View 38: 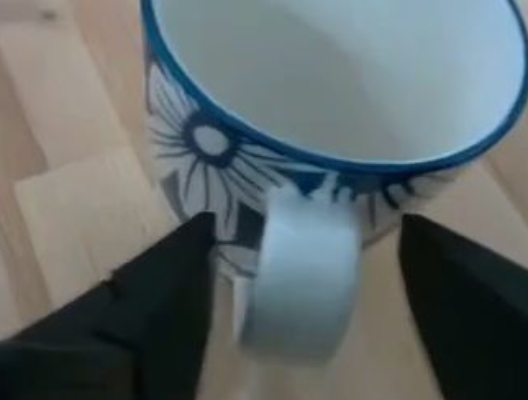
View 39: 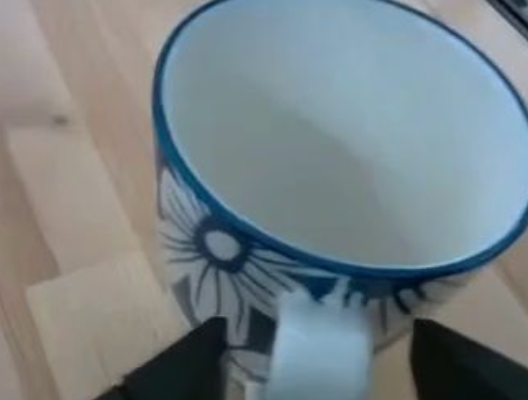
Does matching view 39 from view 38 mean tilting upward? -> Yes.
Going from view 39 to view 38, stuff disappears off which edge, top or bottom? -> Top.
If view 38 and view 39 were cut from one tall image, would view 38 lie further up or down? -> Down.
